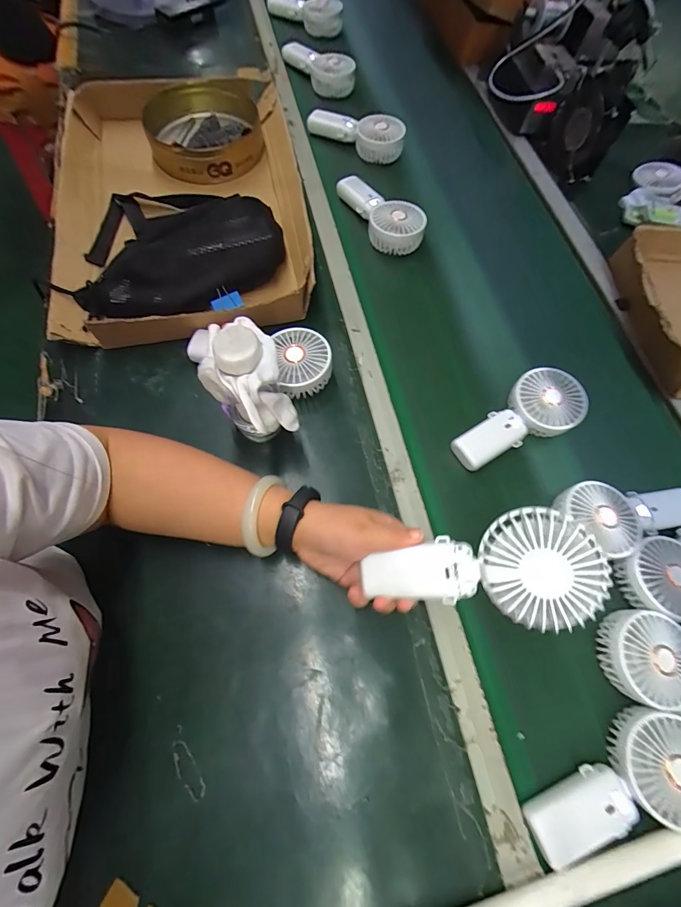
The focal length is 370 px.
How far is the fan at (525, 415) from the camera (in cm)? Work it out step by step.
Edge pixels: (451, 449), (581, 385)
True size ~ 19.0 cm
Size in pixels = sqrt((581 - 451)**2 + (449 - 385)**2) = 145 px
Distance from the camera = focal length * true size / size in pixels = 370 * 19.0 / 145 = 48.5 cm
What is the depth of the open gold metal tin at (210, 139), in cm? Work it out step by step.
Edge pixels: (144, 132), (262, 132)
True size ~ 20.1 cm
Size in pixels = 262 - 144 = 118 px
Distance from the camera = focal length * true size / size in pixels = 370 * 20.1 / 118 = 63.0 cm
